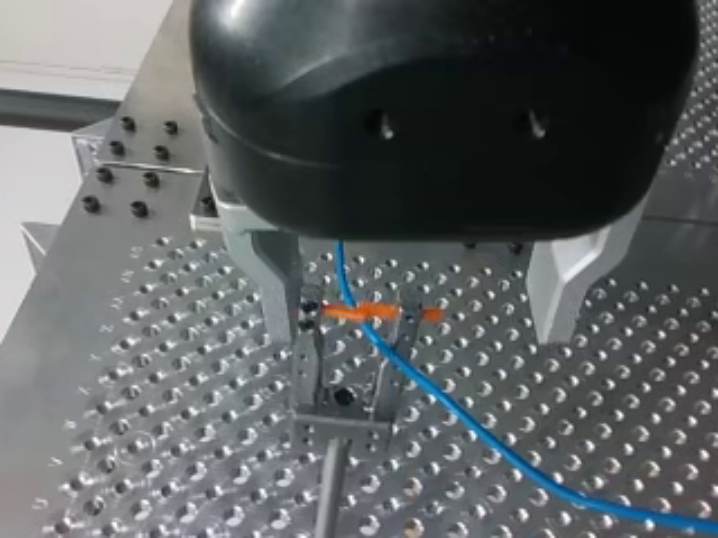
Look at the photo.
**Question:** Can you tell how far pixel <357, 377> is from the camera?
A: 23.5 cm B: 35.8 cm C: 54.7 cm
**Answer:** B

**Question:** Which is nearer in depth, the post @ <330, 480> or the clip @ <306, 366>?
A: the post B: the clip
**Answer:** B

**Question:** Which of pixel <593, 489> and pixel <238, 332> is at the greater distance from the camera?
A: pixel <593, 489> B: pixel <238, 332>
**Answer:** B

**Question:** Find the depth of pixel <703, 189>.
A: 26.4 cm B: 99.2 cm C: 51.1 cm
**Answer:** C

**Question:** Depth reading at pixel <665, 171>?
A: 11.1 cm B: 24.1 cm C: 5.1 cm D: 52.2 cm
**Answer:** D

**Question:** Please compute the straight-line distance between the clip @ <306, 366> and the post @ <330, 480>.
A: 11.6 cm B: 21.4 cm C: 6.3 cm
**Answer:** C

